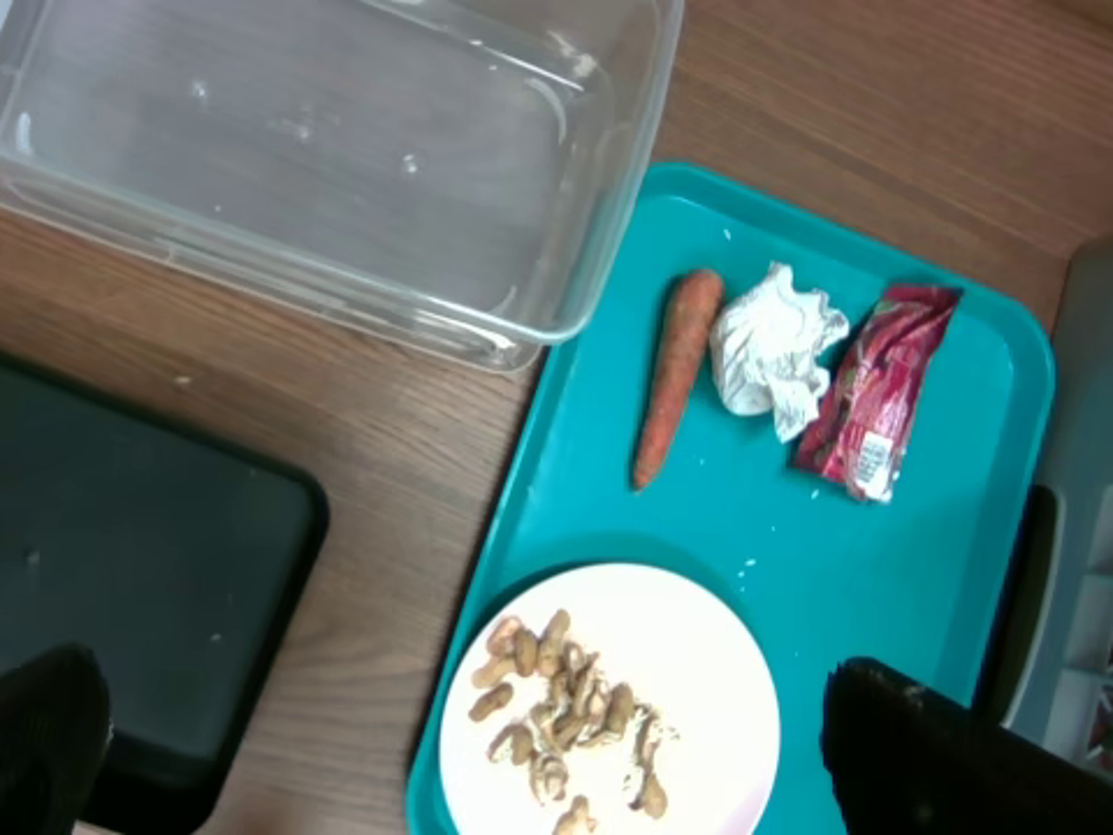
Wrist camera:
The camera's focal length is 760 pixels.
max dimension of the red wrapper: 5 inches
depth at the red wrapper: 17 inches
